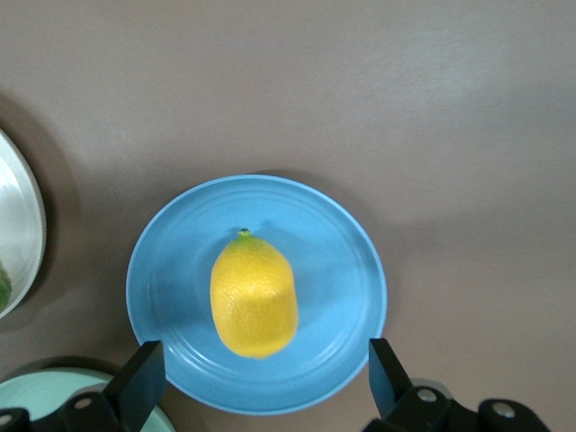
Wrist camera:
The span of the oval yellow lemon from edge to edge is 0.056 m.
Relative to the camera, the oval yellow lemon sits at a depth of 0.221 m.
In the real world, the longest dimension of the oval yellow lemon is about 0.088 m.
